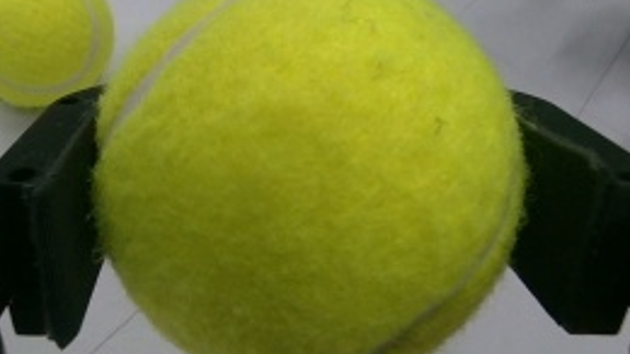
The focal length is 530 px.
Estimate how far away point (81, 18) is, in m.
0.208
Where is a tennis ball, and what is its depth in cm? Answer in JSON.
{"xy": [308, 170], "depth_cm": 7.1}
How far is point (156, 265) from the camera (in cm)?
8.0
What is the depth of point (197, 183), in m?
0.074
